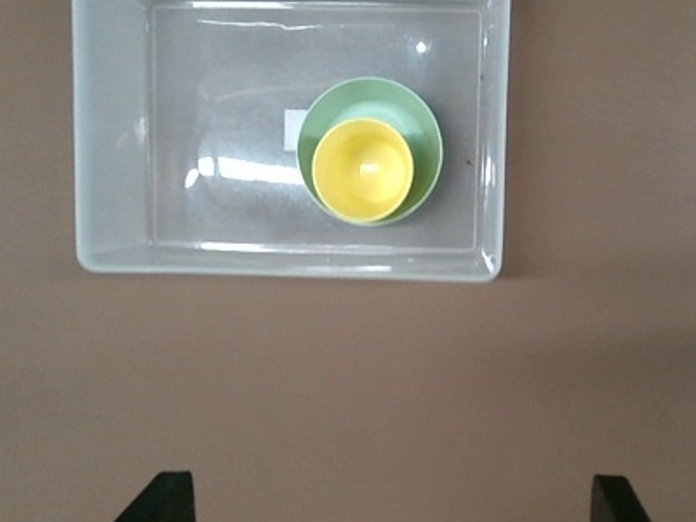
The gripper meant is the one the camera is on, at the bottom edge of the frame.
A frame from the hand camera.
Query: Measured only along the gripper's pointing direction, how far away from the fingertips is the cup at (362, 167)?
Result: 37.2 cm
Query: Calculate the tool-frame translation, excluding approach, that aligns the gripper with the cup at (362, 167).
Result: left: 4.7 cm; up: 10.3 cm
